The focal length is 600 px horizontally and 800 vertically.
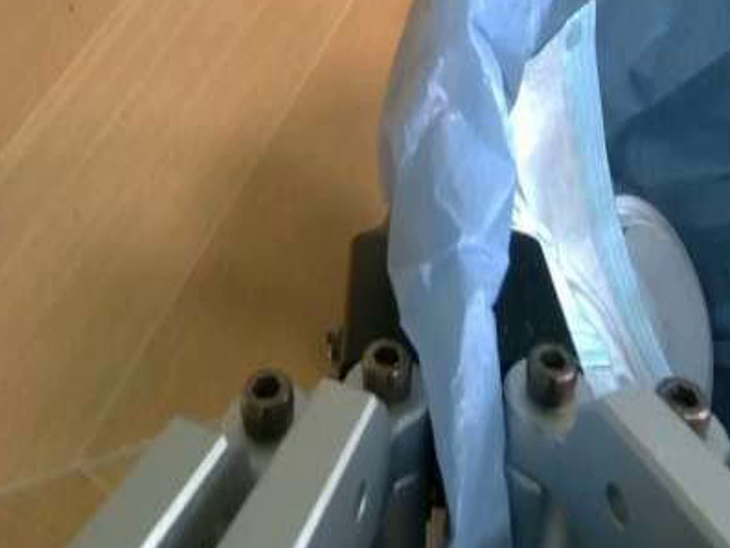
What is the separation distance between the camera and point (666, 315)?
0.804 feet

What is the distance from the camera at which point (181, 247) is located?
424 mm

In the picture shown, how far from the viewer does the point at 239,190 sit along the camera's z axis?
1.447 feet

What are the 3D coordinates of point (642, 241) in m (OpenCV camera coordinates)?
(0.118, -0.010, 0.248)

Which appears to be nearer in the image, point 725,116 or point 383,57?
point 725,116

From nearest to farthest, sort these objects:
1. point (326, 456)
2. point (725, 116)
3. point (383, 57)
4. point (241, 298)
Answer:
point (326, 456), point (725, 116), point (241, 298), point (383, 57)

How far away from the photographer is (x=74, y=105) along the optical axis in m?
0.438

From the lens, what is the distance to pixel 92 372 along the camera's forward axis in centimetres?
39.6

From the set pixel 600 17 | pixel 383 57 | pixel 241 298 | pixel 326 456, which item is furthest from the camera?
pixel 383 57

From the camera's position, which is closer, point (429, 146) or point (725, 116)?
point (429, 146)

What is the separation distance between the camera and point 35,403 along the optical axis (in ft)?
1.267

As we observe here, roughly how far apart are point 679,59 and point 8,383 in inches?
15.66

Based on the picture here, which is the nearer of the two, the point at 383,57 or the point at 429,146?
the point at 429,146

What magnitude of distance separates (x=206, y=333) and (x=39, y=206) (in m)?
0.134

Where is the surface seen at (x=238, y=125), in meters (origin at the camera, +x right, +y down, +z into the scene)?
(-0.096, -0.085, 0.454)

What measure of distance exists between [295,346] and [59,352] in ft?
0.497

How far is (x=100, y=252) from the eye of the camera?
0.415 meters

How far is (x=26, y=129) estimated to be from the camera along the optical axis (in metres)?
0.427

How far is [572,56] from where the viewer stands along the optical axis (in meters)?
0.184

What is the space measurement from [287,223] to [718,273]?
0.932 ft

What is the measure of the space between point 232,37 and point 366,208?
152 mm

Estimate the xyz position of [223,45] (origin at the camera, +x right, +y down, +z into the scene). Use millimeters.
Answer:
(-112, -137, 469)

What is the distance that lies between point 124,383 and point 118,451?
0.032 m
